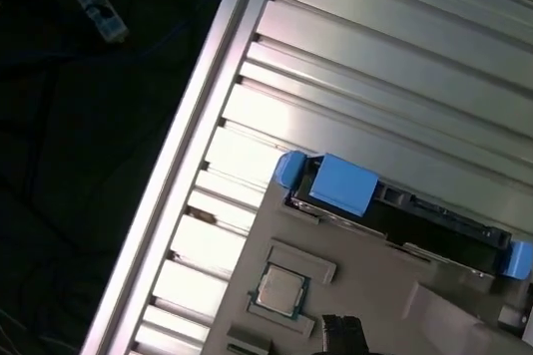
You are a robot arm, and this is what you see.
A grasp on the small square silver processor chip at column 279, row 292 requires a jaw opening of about 3.4 centimeters.
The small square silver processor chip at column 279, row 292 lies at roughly 31.1 centimeters from the camera.
